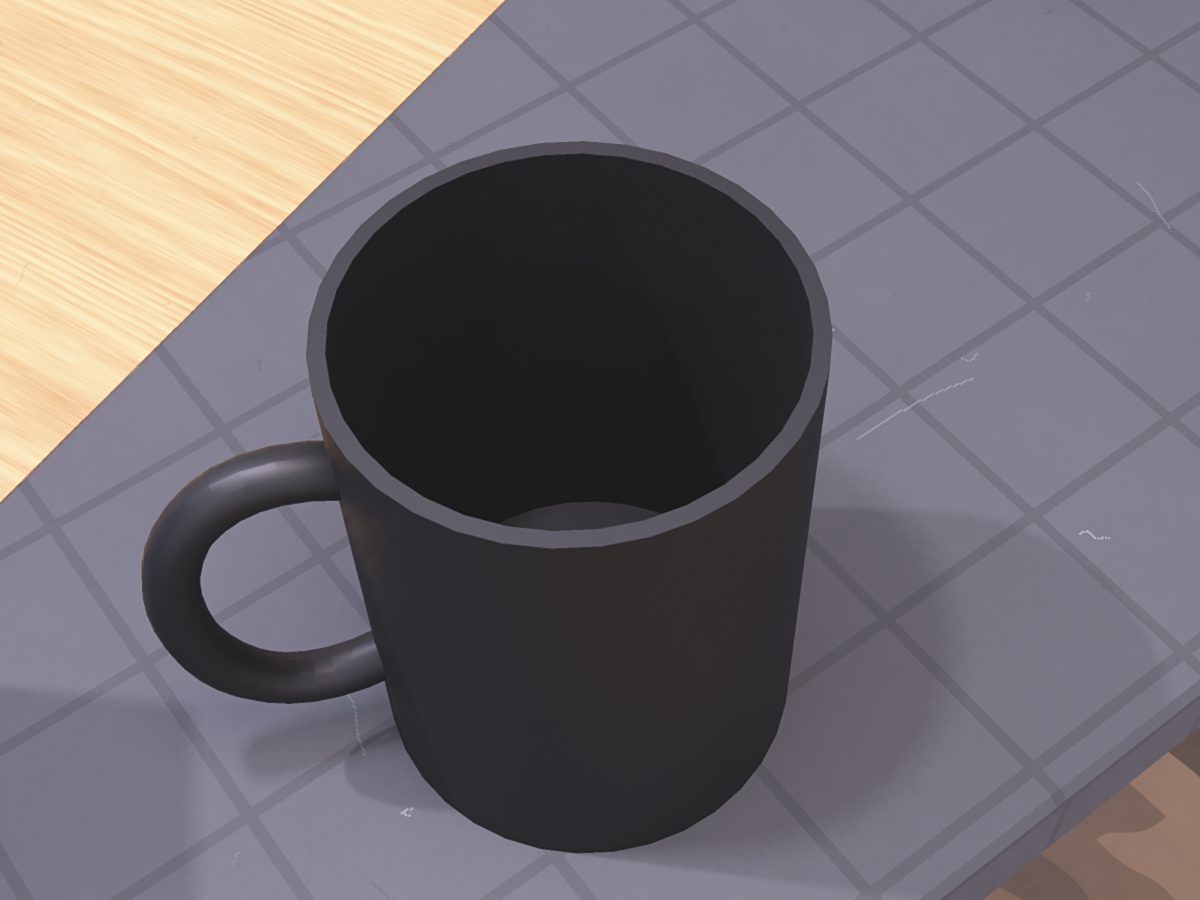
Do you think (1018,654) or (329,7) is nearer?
(1018,654)

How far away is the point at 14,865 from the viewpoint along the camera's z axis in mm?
346

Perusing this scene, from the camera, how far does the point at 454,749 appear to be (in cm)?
32.5

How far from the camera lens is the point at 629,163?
11.93 inches

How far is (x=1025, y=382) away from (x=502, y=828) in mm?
162

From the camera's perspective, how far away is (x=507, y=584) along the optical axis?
0.873ft

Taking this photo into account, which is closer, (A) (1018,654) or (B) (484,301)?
(B) (484,301)

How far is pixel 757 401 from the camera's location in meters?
0.33

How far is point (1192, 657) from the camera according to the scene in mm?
367

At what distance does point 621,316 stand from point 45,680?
0.14 meters

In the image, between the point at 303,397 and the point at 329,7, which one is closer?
the point at 303,397

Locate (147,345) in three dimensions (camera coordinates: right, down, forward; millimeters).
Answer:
(-108, -25, 422)

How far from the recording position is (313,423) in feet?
1.34

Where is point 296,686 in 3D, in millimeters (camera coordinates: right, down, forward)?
(-57, 44, 334)

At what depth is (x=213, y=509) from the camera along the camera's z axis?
0.28m

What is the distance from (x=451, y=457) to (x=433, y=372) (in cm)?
2.8

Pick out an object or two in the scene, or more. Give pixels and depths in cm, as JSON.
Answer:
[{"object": "mug", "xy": [548, 413], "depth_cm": 36.1}]

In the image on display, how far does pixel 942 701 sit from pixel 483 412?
111 mm
